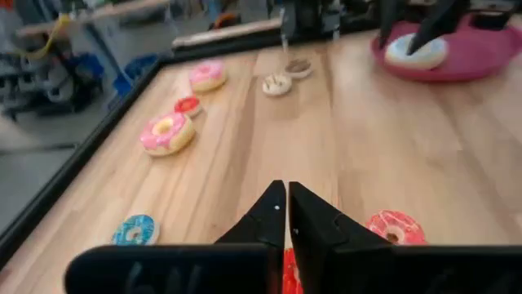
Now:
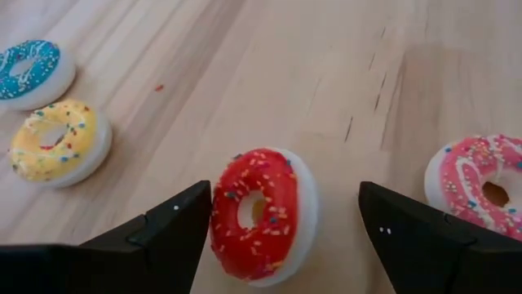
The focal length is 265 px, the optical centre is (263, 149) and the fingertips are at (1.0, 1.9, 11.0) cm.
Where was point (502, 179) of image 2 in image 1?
[393, 231]
